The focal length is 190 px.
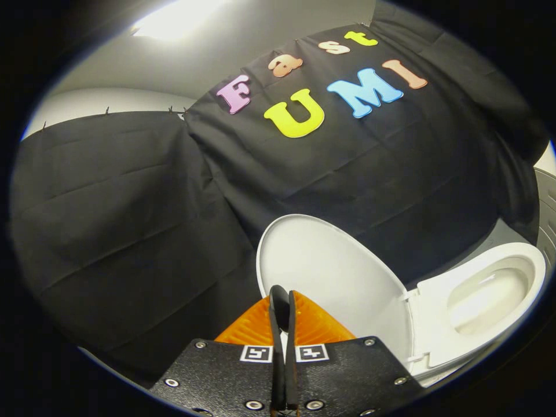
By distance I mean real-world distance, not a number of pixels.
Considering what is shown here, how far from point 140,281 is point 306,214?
0.883 meters

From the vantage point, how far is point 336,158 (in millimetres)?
871

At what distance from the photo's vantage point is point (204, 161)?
44.03 inches

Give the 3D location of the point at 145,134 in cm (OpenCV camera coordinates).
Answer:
(-77.9, -50.4, 82.8)

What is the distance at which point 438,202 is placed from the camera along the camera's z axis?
73.4 cm

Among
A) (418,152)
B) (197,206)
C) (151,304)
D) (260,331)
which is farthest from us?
(197,206)

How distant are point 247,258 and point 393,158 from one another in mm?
985

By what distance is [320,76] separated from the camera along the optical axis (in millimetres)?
777

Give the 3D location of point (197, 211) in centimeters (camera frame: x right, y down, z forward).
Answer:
(-42.9, 1.2, 94.4)

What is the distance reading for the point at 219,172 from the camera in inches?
43.77

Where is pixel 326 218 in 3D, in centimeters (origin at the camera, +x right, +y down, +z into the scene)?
(25.3, 5.9, 95.7)

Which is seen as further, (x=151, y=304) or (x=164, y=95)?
(x=164, y=95)

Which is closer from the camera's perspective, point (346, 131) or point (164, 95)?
point (346, 131)

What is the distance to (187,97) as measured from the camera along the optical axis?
1330 millimetres

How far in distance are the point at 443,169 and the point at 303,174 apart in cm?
76.6

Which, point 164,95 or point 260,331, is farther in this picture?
point 164,95

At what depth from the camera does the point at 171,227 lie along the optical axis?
0.797m

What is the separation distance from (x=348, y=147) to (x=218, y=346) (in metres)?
0.953

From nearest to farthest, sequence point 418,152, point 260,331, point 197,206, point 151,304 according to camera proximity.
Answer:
point 260,331, point 151,304, point 418,152, point 197,206

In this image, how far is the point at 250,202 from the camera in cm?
108.2

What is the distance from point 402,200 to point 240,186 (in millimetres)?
889

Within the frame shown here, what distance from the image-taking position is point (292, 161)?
3.101 ft

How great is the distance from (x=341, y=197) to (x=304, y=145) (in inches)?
13.87
